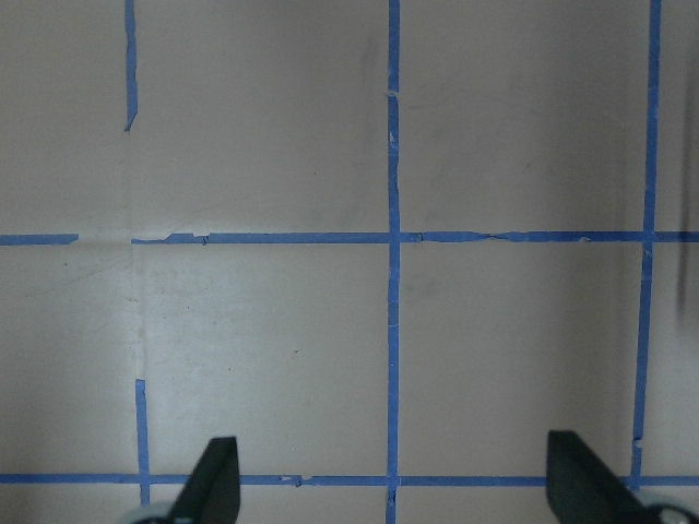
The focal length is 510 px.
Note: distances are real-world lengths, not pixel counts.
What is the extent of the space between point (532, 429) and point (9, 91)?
1.935 ft

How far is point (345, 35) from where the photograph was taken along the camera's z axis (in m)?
0.46

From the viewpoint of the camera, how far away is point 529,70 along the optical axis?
462mm

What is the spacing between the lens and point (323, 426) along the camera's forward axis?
0.49 metres

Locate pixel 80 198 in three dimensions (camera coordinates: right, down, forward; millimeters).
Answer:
(-255, -62, 478)

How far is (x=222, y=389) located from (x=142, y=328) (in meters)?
0.10

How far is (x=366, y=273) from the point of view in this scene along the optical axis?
1.576 ft

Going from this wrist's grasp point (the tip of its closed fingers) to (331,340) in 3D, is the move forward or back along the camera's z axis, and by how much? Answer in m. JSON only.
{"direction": "forward", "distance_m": 0.326}

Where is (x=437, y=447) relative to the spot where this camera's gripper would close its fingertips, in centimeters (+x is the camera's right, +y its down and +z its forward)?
(7.2, 12.0, 33.3)

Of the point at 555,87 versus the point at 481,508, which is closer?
the point at 555,87

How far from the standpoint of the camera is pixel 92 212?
0.48 meters

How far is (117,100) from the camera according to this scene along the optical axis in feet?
1.54

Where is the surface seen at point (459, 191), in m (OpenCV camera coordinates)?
(0.101, -0.067, 0.472)

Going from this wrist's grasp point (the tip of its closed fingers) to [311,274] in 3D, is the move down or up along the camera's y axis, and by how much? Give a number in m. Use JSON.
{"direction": "up", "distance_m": 0.048}

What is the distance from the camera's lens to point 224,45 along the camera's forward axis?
465 mm

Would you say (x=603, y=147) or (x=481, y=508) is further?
(x=481, y=508)

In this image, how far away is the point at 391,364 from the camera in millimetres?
487

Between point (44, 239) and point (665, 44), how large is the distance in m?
0.60

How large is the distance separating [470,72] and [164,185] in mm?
302

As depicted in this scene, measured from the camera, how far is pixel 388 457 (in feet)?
1.62

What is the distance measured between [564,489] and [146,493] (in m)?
0.48

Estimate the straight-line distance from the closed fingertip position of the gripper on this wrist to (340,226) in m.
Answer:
0.33

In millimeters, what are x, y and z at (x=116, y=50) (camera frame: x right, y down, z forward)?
(-216, -197, 467)

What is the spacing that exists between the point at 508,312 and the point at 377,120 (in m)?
0.22
